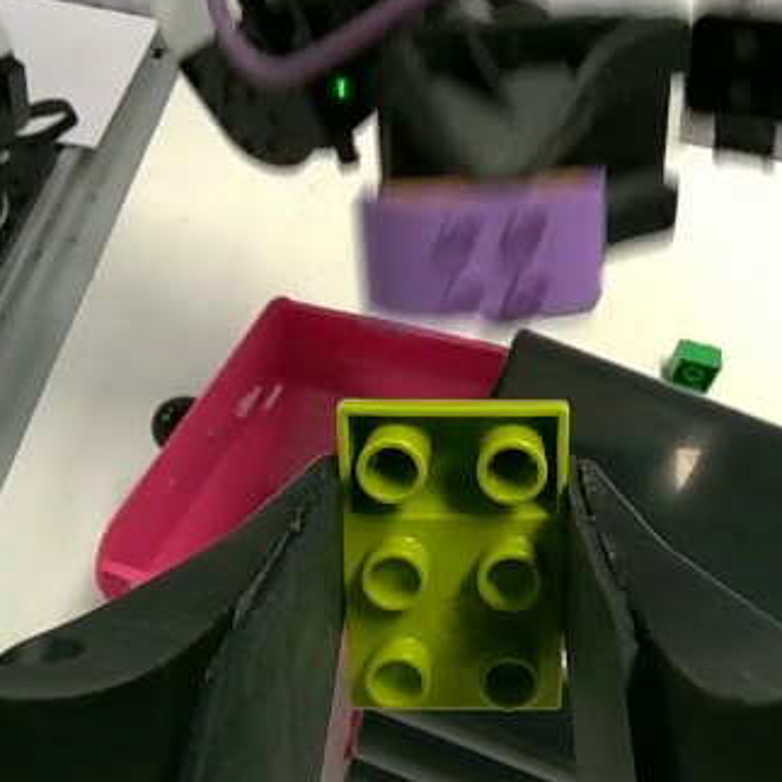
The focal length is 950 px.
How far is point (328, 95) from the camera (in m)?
0.388
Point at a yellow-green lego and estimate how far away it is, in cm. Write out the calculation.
Pixel: (451, 553)
Edge pixels: (453, 400), (453, 710)
Span in pixels = 710 - 400 = 310 px
True span ≈ 4.6 cm
Depth = focal length * true span / span in pixels = 950 * 4.6 / 310 = 14.1 cm
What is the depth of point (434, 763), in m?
0.389
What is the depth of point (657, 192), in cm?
32.9
